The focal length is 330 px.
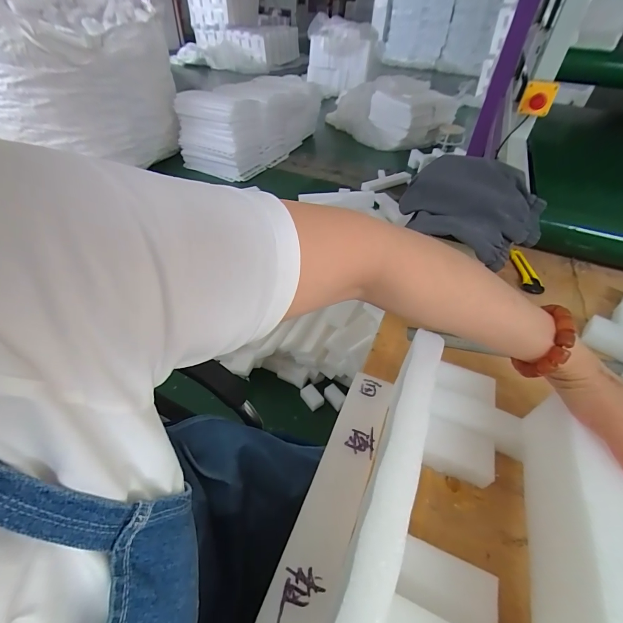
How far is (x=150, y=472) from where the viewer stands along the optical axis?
0.187 meters

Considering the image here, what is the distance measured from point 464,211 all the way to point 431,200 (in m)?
0.074

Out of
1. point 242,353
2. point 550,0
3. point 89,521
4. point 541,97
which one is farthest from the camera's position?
point 550,0

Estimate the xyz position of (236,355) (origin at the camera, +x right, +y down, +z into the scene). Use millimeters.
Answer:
(-268, 157, 1180)

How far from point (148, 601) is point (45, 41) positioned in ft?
8.654

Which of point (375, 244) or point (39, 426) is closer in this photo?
point (39, 426)

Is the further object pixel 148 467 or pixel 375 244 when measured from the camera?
pixel 375 244

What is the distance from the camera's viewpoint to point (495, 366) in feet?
1.625

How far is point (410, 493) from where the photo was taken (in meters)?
0.241

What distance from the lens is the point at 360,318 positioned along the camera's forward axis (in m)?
1.193

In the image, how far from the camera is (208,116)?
2.195 m

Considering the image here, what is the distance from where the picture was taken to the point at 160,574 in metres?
0.185

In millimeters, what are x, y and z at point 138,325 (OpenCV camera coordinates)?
(-80, 6, 153)

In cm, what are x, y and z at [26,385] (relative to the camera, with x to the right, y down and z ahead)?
(-9.8, 2.5, 11.4)

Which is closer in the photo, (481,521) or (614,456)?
(614,456)

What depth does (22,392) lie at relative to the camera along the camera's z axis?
0.371 ft

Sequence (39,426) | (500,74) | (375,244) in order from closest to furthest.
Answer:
(39,426) → (375,244) → (500,74)

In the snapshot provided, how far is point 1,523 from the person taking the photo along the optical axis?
0.128m

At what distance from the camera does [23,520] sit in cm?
13.2

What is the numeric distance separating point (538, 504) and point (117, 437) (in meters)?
0.349

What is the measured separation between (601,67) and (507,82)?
109.5 cm

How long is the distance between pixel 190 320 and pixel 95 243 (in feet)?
0.183

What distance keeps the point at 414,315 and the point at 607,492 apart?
0.645 feet
